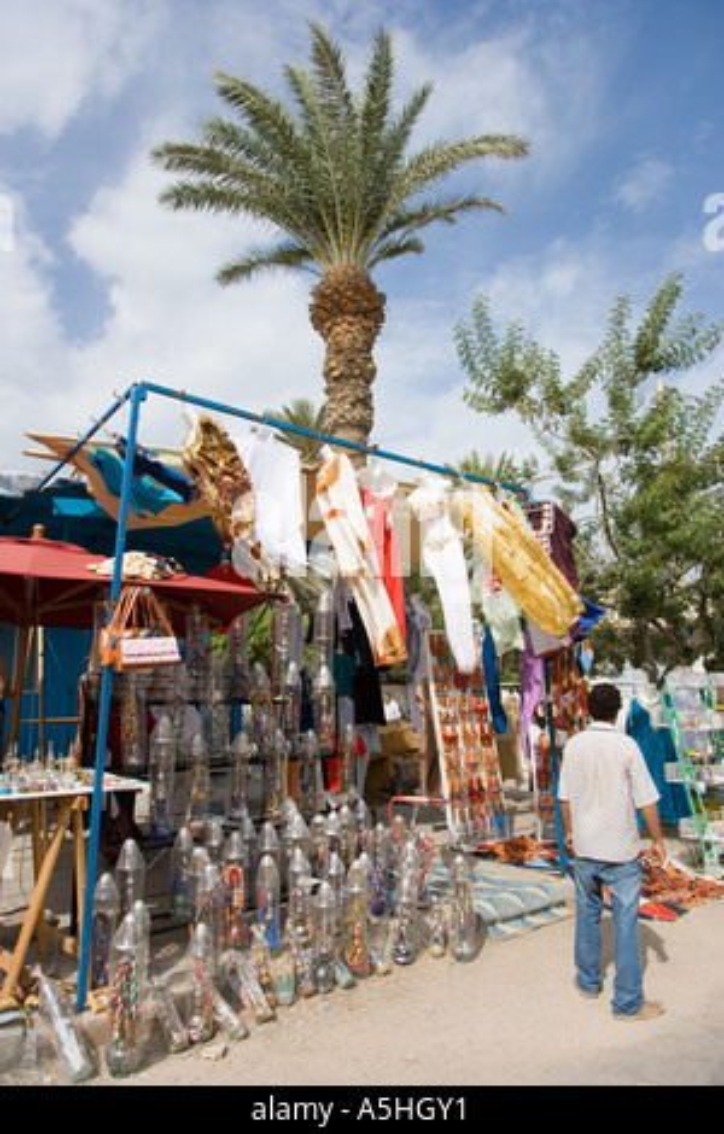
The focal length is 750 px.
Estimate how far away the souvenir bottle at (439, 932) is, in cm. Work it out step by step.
Edges: (438, 900), (438, 957)
Actual span ≈ 34.9 cm
Span in the image = 957 − 900 = 57 px
Distance = focal length × actual span / span in the image = 750 × 34.9 / 57 = 459.2 cm
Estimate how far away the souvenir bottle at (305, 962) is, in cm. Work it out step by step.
Edges: (300, 926), (307, 998)
Actual span ≈ 38.0 cm
Span in the image = √((307 − 300)² + (998 − 926)²) = 72 px
Distance = focal length × actual span / span in the image = 750 × 38.0 / 72 = 395.8 cm
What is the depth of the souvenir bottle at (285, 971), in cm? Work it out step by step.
Edges: (283, 938), (287, 1005)
Actual span ≈ 34.2 cm
Span in the image = √((287 − 283)² + (1005 − 938)²) = 67 px
Distance = focal length × actual span / span in the image = 750 × 34.2 / 67 = 382.8 cm
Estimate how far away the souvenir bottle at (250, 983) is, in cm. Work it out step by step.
Edges: (230, 952), (264, 1022)
Actual span ≈ 38.5 cm
Span in the image = √((264 − 230)² + (1022 − 952)²) = 78 px
Distance = focal length × actual span / span in the image = 750 × 38.5 / 78 = 370.2 cm
